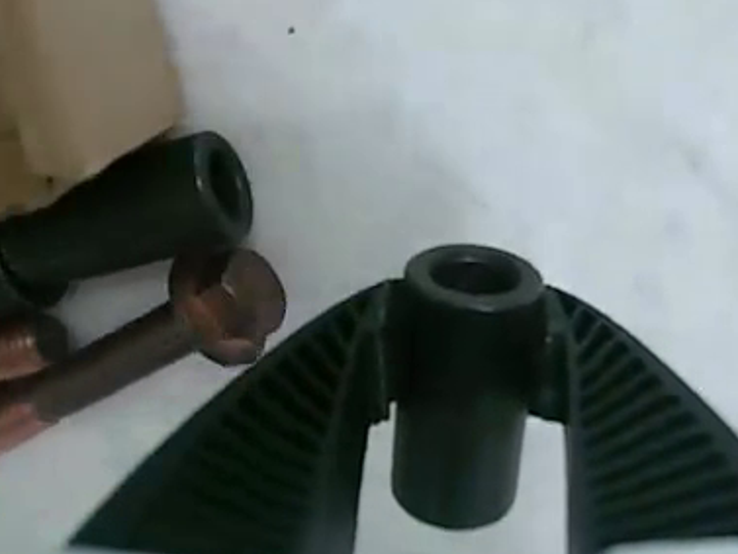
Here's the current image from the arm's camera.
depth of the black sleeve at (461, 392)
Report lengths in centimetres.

11.7 centimetres

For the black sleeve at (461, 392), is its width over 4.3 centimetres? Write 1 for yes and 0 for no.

0

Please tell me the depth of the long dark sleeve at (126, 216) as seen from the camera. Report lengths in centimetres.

13.0 centimetres

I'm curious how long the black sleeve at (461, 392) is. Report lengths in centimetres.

4.0 centimetres

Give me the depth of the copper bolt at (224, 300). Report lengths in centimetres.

13.6 centimetres

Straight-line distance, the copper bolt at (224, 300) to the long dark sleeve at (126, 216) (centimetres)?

1.9 centimetres

